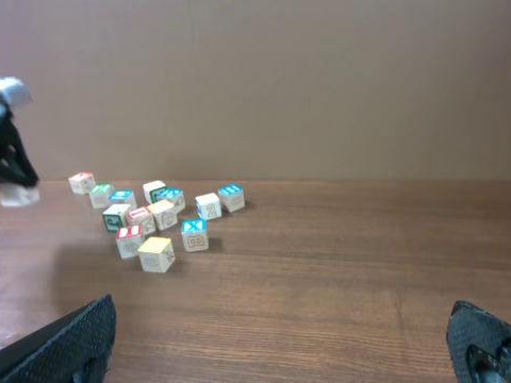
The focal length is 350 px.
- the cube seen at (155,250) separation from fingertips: 0.341 metres
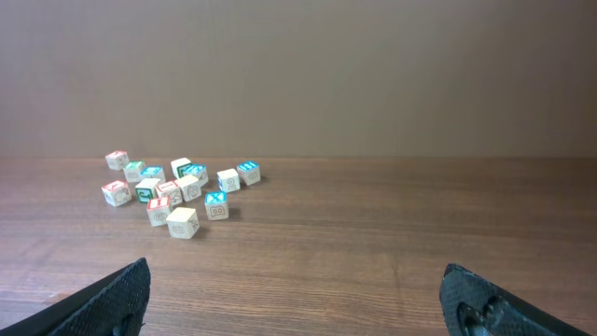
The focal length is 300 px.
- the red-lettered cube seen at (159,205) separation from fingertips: 0.395 metres
